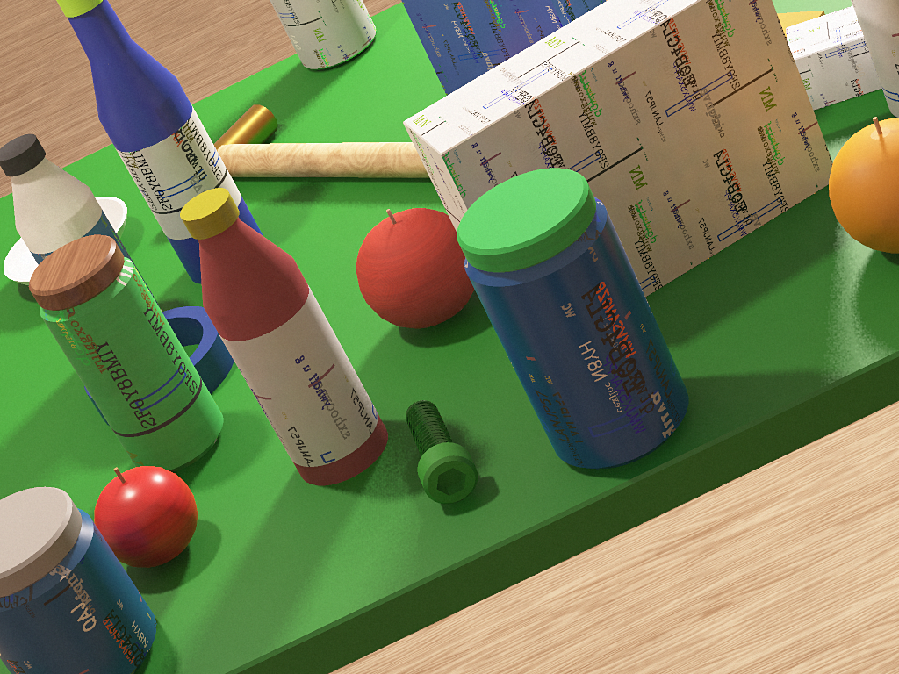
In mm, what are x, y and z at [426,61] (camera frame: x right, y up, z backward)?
(-18, 213, -1696)

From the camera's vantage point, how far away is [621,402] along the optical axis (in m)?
1.152

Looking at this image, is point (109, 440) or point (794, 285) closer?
point (794, 285)

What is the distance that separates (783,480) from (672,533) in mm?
145

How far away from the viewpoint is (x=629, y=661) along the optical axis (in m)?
2.435

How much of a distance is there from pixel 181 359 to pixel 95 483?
111 mm

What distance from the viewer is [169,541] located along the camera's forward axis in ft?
4.133

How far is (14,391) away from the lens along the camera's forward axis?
1536 millimetres

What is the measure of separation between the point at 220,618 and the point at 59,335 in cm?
21.0

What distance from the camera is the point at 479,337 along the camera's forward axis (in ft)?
4.407

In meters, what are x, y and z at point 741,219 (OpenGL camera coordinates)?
(0.174, 0.070, -1.306)

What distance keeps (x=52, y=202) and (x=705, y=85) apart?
0.449 metres

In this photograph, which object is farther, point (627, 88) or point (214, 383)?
point (214, 383)

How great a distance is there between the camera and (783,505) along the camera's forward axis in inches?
100.03

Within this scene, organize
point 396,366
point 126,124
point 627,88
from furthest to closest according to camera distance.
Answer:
point 126,124, point 396,366, point 627,88

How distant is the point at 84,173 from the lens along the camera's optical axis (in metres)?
1.793

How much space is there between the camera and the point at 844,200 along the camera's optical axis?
120.6 cm

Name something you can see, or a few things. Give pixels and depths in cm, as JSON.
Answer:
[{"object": "jar", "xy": [125, 354], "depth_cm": 131.0}]
